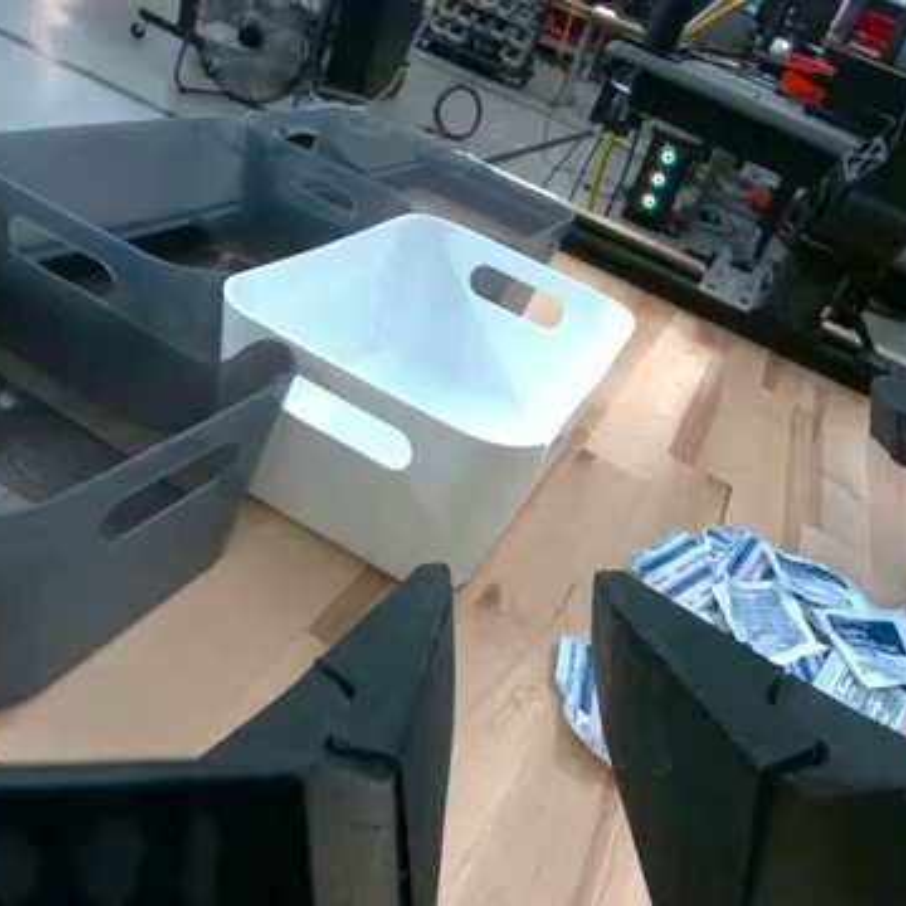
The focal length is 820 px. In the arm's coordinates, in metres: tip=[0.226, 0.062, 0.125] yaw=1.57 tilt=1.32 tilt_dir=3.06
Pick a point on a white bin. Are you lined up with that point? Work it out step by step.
White bin: at (497, 391)
Going straight down, the gripper lands: below the picture
Gap right in the picture ≈ 0.059 m
Gap up in the picture ≈ 0.332 m
Picture right, in the arm's axes = (cos(yaw), sin(yaw)) = (cos(1.57), sin(1.57)) = (0.001, 1.000)
Picture up, in the arm's axes = (-sin(yaw), cos(yaw)) = (-1.000, 0.001)
Move = gap right * picture right + gap up * picture up = 0.059 * (0.001, 1.000) + 0.332 * (-1.000, 0.001) = (-0.332, 0.059) m
Goal = tip + move = (0.226, 0.062) + (-0.332, 0.059) = (-0.106, 0.121) m
Length of the move = sqrt((-0.332)^2 + 0.059^2) = 0.337 m
Lined up (within 0.02 m)? 0.337 >= 0.02, so no
